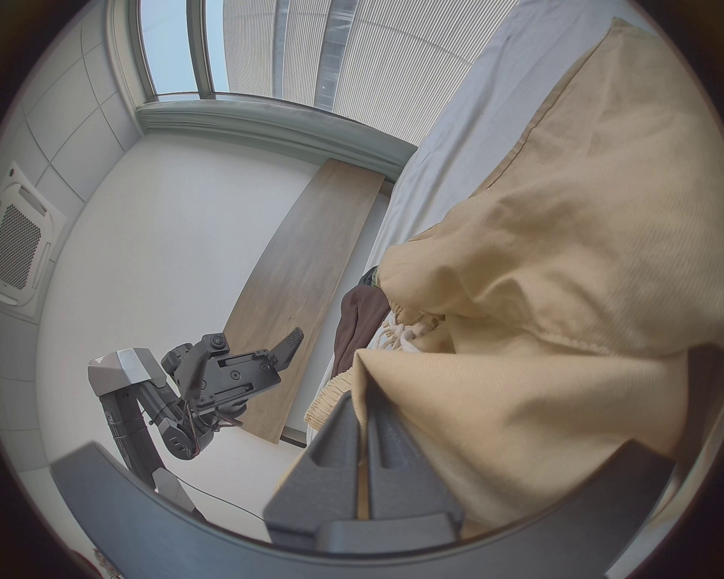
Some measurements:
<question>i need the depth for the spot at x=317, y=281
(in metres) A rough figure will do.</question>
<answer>0.87 m from the camera.</answer>
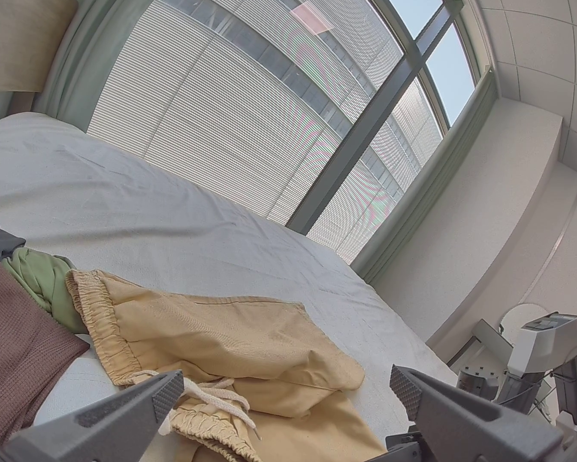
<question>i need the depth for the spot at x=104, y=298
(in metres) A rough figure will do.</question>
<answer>0.16 m from the camera.</answer>
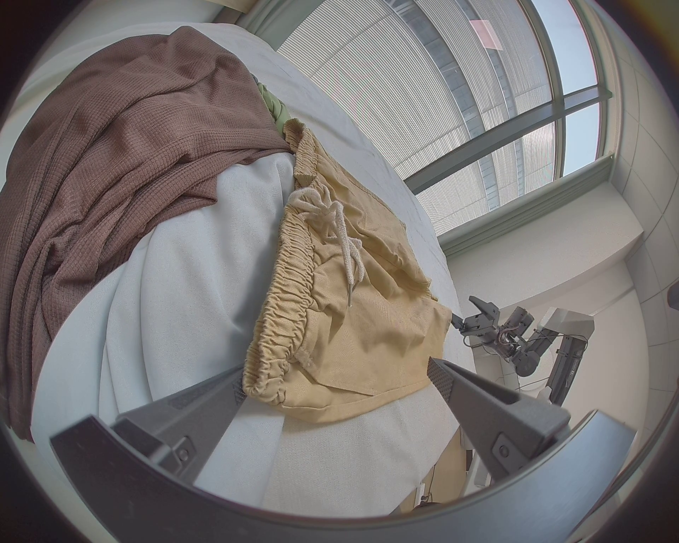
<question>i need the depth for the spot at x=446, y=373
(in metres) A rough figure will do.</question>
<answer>0.07 m from the camera.</answer>
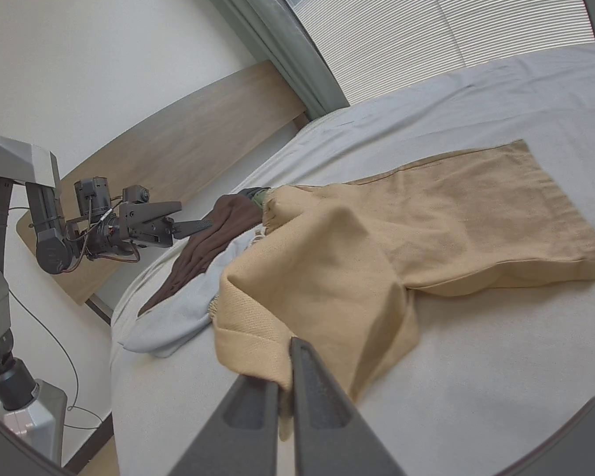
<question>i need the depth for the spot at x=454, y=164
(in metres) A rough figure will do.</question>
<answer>0.28 m from the camera.</answer>
